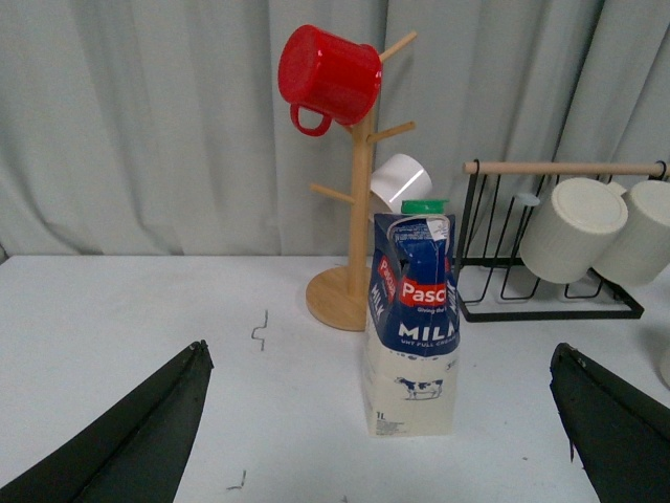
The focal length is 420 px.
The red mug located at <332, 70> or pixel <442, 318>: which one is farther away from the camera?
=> The red mug located at <332, 70>
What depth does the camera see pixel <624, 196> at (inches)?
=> 17.6 inches
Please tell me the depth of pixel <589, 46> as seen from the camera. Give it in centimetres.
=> 47.7 centimetres
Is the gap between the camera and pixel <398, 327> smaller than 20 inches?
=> Yes
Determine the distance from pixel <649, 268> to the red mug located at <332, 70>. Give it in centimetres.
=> 40.4 centimetres
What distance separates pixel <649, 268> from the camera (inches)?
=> 18.0 inches
